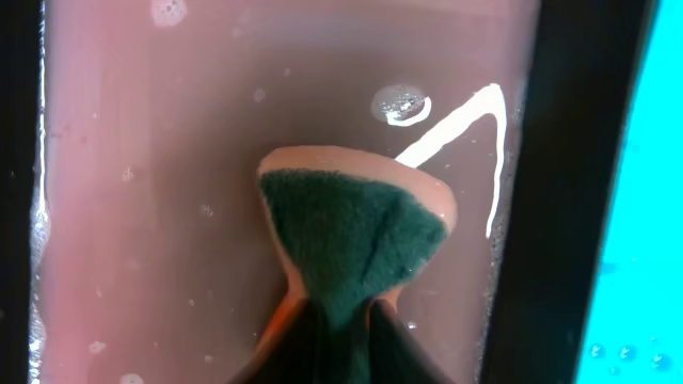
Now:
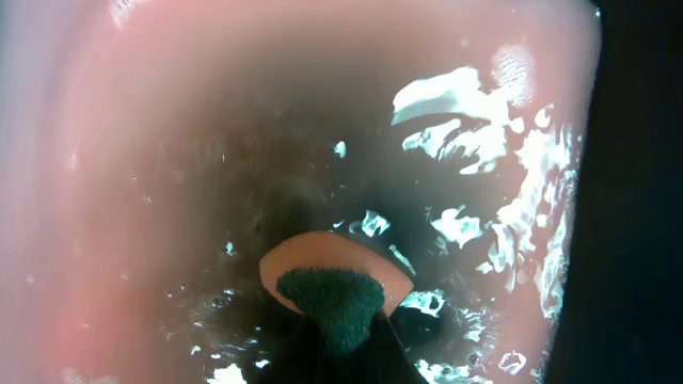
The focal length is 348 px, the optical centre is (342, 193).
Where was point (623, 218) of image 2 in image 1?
[560, 109]
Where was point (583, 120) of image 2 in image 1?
[532, 39]
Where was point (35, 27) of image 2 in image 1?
out of view
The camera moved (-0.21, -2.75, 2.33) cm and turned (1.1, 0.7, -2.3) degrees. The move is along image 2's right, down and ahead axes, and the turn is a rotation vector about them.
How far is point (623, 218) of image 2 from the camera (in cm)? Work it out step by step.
Same point in image 1: (560, 109)
Lens distortion: small
With the camera's turn undone = (560, 109) rotated by (-1.1, -0.7, 2.3) degrees = (556, 125)
Shift in y = 125 − 218 = -93 px
Pixels from centre = 125 − 193 = -68 px
Depth = (focal length × move down − pixels from centre × move ahead) / shift = (348 × (-2.75) − (-68) × 2.33) / (-93) = (-957 − (-158.44)) / (-93) = -798.56 / (-93) = 8.6 cm
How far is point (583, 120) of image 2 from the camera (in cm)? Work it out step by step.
Same point in image 1: (532, 39)
Lens distortion: small
With the camera's turn undone = (532, 39) rotated by (-1.1, -0.7, 2.3) degrees = (531, 55)
Shift in y = 55 − 120 = -65 px
Pixels from centre = 55 − 193 = -138 px
Depth = (focal length × move down − pixels from centre × move ahead) / shift = (348 × (-2.75) − (-138) × 2.33) / (-65) = (-957 − (-321.54)) / (-65) = -635.46 / (-65) = 9.8 cm
